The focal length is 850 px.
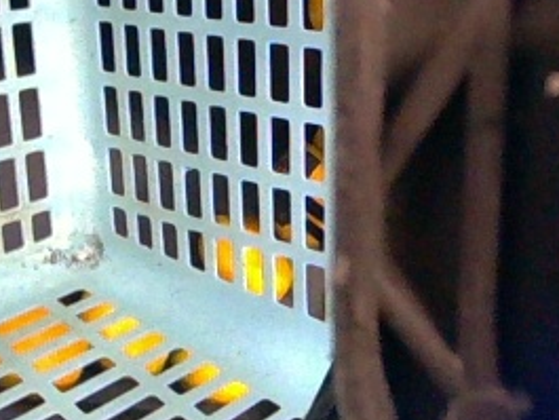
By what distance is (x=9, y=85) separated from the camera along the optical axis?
335 millimetres

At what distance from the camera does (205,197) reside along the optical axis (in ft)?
1.072

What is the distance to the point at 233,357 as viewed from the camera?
320 millimetres

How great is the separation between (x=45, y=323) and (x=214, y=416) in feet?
0.292

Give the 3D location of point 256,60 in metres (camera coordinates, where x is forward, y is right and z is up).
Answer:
(0.292, -0.008, 0.052)

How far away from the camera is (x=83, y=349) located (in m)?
0.330

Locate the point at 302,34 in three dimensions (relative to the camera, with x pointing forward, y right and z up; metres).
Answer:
(0.270, 0.008, 0.057)

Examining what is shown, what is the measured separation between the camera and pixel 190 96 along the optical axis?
31.6 cm

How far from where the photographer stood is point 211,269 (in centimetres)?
33.8

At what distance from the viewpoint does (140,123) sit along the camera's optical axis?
34.9 cm

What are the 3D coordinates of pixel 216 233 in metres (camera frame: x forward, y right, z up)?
(0.329, -0.024, -0.008)

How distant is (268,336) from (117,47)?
128 mm

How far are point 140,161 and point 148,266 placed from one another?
45 mm

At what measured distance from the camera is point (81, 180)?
36.7 centimetres

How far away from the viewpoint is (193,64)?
0.312m
